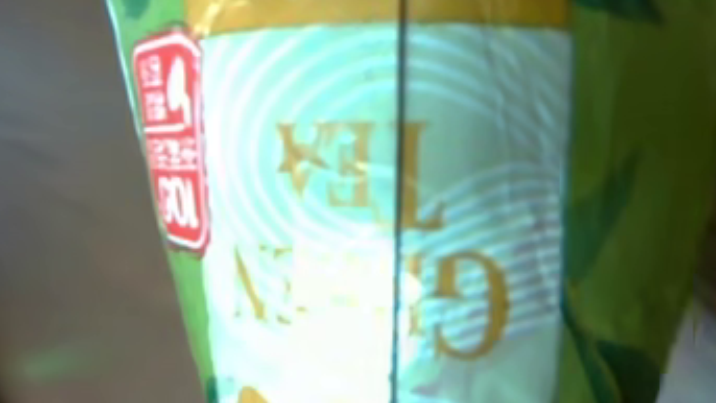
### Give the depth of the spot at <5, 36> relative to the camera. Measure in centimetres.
32.8 centimetres

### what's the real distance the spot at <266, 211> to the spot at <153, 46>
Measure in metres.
0.021 metres

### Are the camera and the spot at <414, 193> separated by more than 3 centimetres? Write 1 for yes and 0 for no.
1

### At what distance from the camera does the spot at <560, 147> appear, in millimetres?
60 millimetres

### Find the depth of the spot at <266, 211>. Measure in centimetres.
6.3 centimetres

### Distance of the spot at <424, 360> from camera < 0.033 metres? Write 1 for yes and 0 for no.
0

